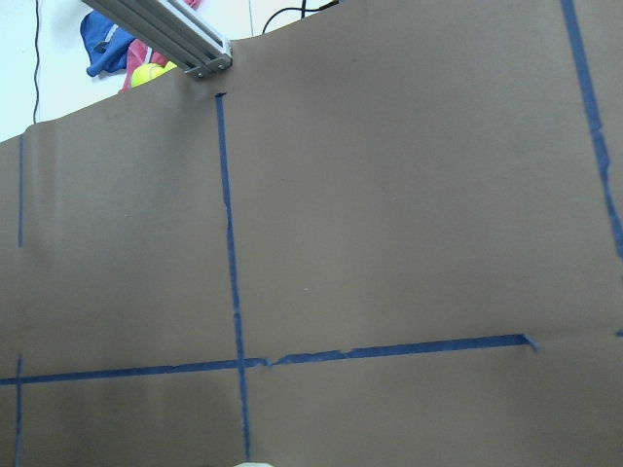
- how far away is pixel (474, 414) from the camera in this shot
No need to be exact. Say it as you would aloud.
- forty-two centimetres
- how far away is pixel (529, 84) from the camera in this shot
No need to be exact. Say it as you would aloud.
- forty-three centimetres
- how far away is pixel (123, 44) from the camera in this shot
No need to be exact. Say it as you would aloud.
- eighty centimetres
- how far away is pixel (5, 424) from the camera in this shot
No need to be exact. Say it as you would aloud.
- sixty-eight centimetres
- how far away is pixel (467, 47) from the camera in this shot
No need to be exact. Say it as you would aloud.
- forty-six centimetres
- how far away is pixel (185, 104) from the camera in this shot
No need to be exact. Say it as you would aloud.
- sixty-one centimetres
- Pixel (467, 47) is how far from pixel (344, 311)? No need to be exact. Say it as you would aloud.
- thirty centimetres
